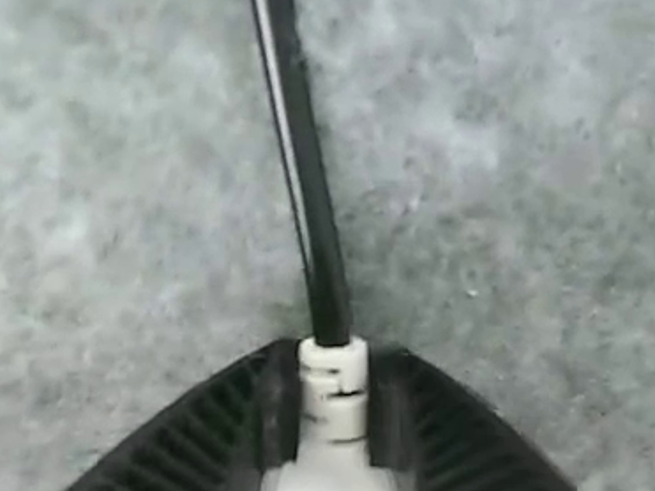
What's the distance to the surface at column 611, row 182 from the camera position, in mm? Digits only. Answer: 109
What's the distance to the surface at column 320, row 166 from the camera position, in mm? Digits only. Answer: 108
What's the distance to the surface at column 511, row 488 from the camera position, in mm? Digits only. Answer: 95
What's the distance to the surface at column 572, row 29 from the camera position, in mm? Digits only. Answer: 101
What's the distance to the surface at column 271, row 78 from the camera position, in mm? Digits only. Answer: 103
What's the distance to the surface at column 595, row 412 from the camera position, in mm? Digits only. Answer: 124
